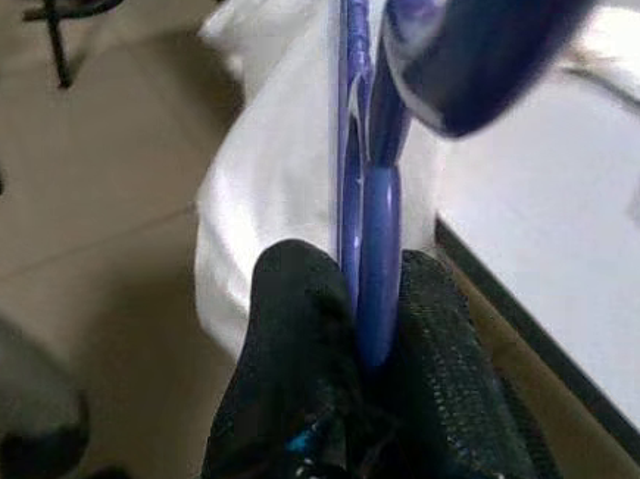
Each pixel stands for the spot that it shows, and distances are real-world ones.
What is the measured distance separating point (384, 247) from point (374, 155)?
0.035 ft

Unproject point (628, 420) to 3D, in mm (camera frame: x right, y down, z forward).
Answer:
(126, 74, 248)

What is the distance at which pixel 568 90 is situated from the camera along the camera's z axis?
1.238 feet

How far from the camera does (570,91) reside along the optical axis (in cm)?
37.6

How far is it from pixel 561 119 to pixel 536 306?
0.460 ft

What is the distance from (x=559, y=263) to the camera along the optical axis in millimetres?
291

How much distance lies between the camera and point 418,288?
0.077 metres

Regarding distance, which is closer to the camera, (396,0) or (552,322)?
(396,0)

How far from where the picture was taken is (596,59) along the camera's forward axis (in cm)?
38.8

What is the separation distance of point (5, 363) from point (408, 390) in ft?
1.591

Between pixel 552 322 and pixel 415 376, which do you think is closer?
pixel 415 376

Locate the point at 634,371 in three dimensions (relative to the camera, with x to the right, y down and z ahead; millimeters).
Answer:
(135, 57, 261)

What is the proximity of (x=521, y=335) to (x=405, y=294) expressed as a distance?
22.1 centimetres

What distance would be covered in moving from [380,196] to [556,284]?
0.239m

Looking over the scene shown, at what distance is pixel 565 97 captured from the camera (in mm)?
371

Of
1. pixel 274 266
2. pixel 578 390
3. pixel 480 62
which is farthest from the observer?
pixel 578 390

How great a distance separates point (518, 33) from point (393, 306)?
3.4cm

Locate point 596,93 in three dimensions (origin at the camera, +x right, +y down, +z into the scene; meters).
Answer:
(0.176, -0.093, 0.380)

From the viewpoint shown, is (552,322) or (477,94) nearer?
(477,94)

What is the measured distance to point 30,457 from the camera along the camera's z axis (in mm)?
557

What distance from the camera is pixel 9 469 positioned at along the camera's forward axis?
22.43 inches

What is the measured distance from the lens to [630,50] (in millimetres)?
380

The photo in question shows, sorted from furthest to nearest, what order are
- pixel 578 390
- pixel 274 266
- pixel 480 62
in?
1. pixel 578 390
2. pixel 274 266
3. pixel 480 62
